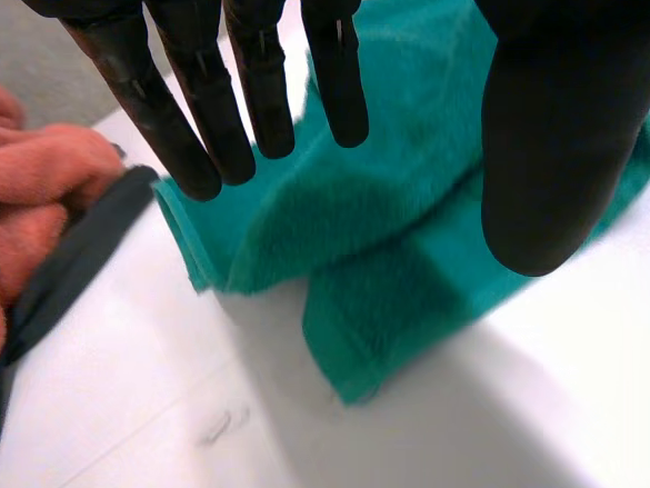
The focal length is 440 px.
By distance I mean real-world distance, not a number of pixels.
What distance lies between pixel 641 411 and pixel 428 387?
6.6cm

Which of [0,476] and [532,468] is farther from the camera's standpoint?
[0,476]

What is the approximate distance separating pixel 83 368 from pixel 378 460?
18.9 cm

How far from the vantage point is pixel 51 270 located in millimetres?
302

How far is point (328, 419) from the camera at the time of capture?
0.170 meters

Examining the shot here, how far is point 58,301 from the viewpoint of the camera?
0.299 meters

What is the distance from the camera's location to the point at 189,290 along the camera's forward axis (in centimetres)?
25.9

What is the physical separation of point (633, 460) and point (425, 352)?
0.235 feet

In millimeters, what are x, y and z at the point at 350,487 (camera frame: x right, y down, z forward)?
(9, 84, 151)

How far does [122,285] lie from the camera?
0.966ft

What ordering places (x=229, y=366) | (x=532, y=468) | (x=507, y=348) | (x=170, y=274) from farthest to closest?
1. (x=170, y=274)
2. (x=229, y=366)
3. (x=507, y=348)
4. (x=532, y=468)

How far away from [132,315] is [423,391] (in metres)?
0.188

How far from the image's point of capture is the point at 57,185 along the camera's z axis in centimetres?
32.3

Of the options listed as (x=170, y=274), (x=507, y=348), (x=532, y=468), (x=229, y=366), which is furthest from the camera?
(x=170, y=274)

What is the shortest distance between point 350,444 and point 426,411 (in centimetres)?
3.0

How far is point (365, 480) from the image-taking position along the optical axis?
5.92 inches

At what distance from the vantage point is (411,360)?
17.2 centimetres

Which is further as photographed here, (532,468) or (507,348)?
(507,348)

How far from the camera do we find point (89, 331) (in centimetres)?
27.5

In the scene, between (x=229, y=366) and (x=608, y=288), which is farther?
(x=229, y=366)

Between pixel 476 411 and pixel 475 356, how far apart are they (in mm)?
21

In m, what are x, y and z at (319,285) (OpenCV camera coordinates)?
(-0.002, 0.019, 0.204)

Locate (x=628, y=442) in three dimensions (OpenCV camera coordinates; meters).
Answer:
(0.090, 0.059, 0.127)
